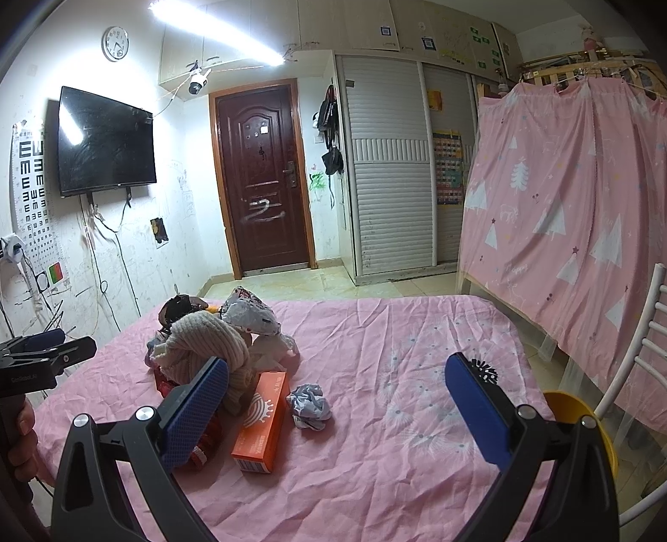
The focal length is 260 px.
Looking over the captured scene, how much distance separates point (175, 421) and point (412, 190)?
88.42 inches

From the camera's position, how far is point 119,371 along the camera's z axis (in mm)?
241

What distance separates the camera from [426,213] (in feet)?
7.047

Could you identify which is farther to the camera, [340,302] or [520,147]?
[520,147]

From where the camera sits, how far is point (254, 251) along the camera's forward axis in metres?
2.683

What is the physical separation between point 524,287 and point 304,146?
2.216 m

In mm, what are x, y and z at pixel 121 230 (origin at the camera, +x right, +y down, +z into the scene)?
(-1240, -258, 1145)

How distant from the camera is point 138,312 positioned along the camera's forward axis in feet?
4.067

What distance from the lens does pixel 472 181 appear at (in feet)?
4.988

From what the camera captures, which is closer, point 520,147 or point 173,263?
point 520,147

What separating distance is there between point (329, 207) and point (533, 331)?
6.988 feet

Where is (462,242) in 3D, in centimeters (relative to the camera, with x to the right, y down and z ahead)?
(90.8, -21.3, 167.8)

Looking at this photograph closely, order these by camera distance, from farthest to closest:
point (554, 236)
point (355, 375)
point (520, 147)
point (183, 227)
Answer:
point (183, 227) → point (520, 147) → point (554, 236) → point (355, 375)

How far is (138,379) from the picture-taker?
0.231 metres

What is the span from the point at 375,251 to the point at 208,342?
208.8cm

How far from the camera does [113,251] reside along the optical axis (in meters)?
1.061

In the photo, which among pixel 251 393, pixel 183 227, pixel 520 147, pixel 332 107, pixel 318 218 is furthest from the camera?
pixel 318 218

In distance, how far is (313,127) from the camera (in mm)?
2291

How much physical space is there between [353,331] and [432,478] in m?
0.203

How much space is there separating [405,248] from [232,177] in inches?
71.68

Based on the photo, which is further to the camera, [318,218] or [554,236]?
[318,218]

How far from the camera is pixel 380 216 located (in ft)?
6.889

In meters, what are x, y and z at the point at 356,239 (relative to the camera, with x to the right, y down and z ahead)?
(0.190, -0.260, 2.139)
